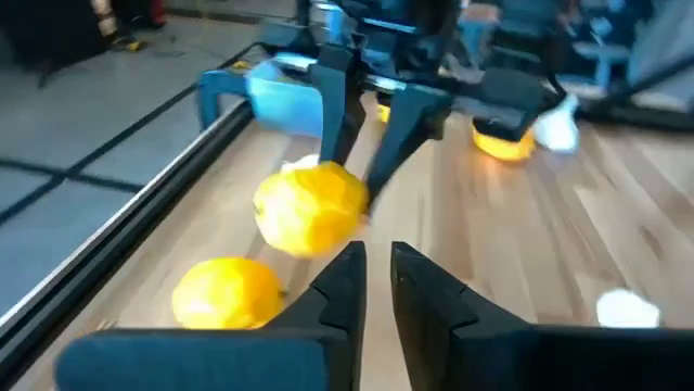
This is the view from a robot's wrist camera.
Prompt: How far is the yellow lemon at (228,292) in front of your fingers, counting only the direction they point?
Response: 80 millimeters.

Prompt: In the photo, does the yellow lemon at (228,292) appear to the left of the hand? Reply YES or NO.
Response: YES.

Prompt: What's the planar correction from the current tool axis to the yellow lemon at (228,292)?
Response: Left 82 millimeters; down 68 millimeters.

